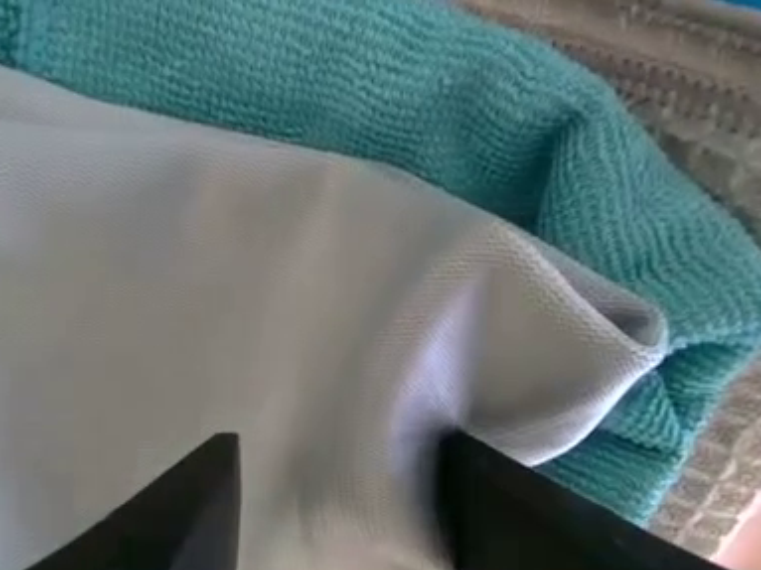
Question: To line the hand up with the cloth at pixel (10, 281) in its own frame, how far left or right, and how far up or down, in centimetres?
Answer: left: 6.1, up: 2.7

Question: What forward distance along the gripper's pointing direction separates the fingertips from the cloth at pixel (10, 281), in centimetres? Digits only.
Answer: 1.7

